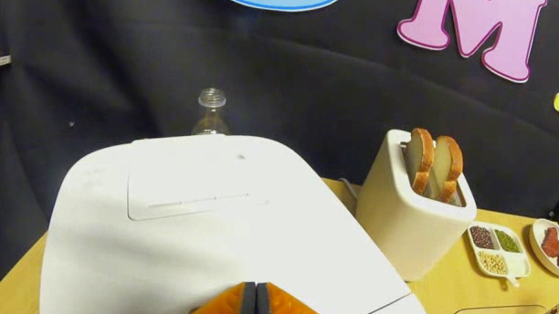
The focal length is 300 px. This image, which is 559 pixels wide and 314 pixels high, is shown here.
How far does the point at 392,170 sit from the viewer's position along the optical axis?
0.367 metres

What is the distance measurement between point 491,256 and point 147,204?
580mm

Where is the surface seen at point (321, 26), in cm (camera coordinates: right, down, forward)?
(8.1, -27.0, 48.4)

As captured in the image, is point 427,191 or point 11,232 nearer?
point 427,191

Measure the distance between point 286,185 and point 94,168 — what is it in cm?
17.4

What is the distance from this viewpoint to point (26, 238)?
0.593 meters

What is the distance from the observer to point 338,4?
0.460 meters

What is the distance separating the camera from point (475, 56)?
0.472 meters

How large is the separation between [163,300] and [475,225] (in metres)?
0.603

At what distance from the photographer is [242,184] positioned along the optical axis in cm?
24.1

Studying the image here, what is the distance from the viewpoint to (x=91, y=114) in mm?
587

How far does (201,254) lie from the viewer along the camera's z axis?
172 millimetres

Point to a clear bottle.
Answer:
(212, 110)

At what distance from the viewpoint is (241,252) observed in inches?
7.08

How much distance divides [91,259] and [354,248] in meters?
0.180

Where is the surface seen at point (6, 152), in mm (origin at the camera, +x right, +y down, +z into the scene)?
(-706, -19, 513)

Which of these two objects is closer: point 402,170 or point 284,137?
point 402,170

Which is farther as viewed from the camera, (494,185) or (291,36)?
(494,185)
